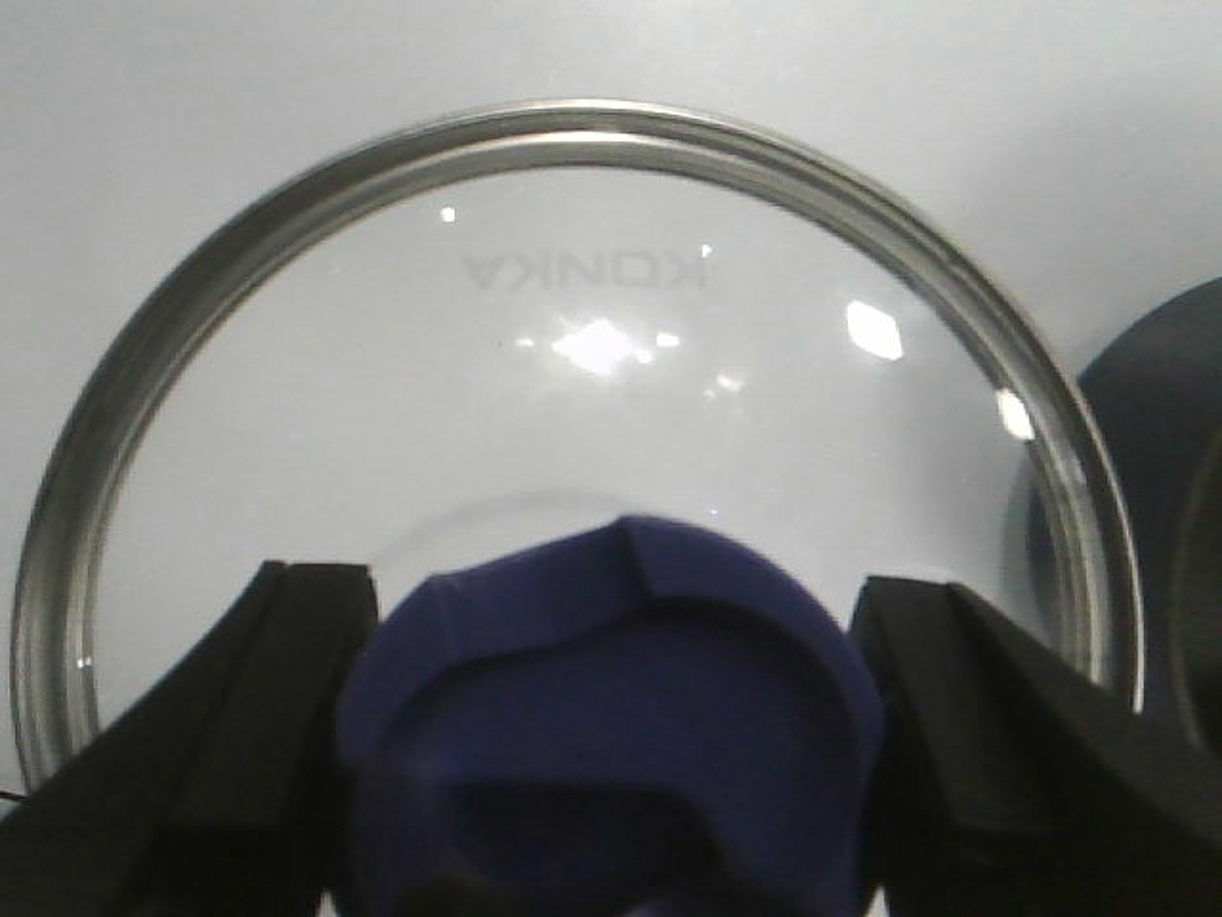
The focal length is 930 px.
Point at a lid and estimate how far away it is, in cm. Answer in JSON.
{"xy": [617, 373], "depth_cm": 28.9}
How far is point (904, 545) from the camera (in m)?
0.295
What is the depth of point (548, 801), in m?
0.081
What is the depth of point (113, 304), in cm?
28.6
